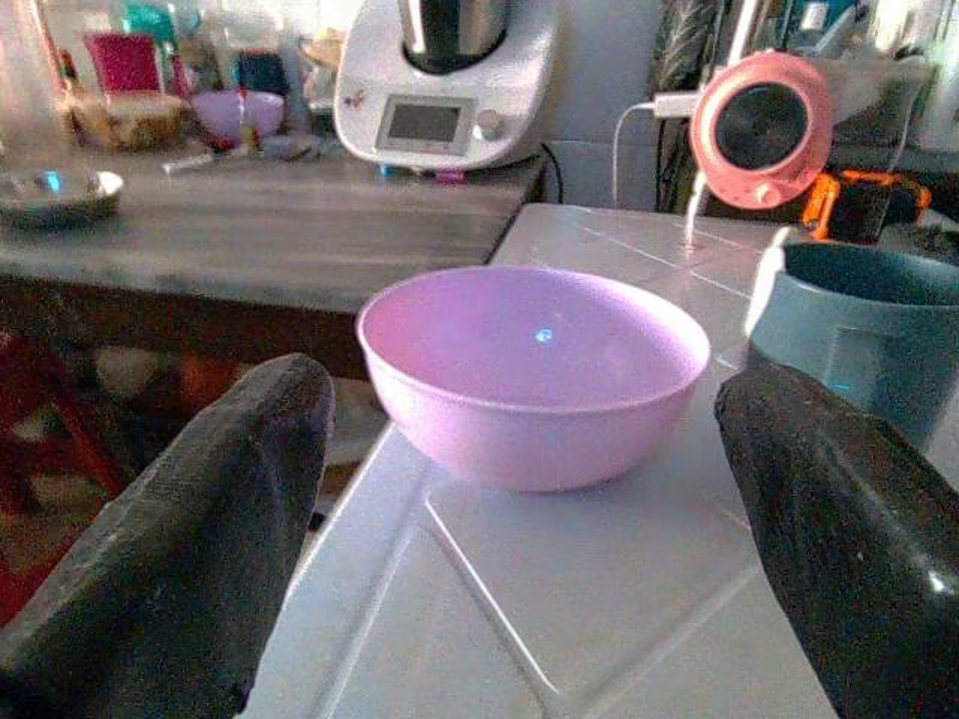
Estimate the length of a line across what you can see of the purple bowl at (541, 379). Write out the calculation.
True span: about 11.9 cm
Endpoints: (370, 379), (699, 379)
Apparent span = 699 - 370 = 329 px
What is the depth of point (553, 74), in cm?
78.7
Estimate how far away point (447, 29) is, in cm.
77.2
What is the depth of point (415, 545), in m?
0.223
